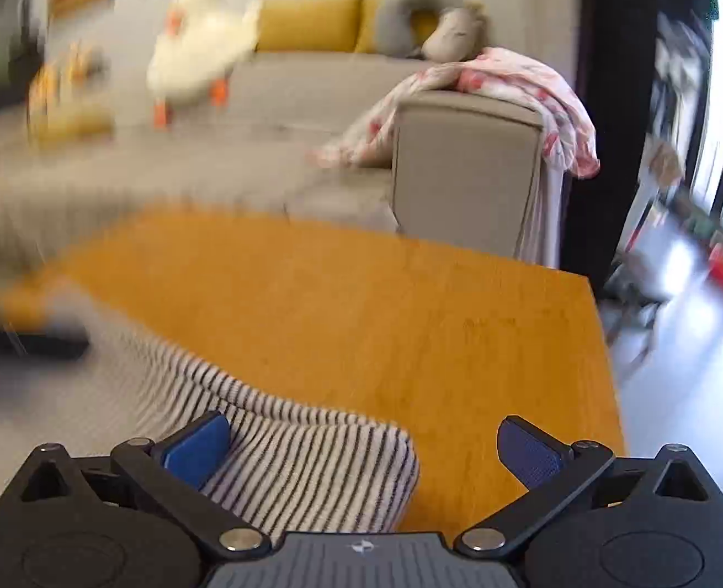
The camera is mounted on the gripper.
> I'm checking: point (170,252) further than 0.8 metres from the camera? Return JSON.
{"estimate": false}
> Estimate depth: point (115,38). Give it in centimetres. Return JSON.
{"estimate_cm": 154.8}
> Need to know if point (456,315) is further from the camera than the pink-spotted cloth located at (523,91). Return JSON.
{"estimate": false}
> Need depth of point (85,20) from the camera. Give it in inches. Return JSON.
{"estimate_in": 60.0}
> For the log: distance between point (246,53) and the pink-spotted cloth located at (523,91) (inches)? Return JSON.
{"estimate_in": 43.2}
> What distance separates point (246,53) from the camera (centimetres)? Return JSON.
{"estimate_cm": 130.4}
